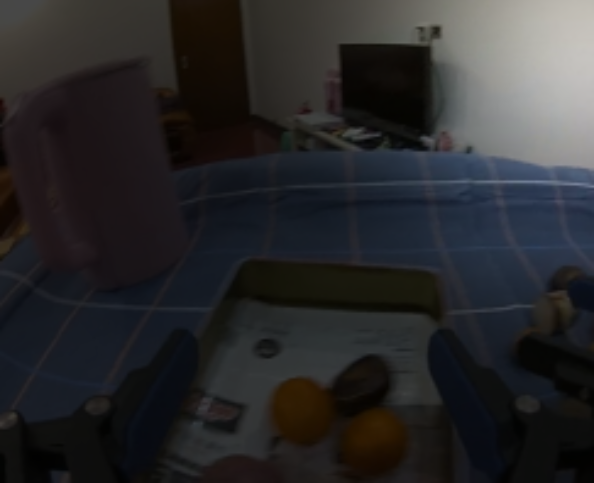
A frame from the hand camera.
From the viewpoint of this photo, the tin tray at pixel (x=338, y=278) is 25.5 centimetres away.
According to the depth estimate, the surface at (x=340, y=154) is 41.3 centimetres from the camera.
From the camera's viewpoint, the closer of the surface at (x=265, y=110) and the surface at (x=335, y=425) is the surface at (x=335, y=425).
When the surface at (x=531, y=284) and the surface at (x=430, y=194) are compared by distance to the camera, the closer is the surface at (x=531, y=284).
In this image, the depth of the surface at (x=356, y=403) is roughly 17.4 centimetres.
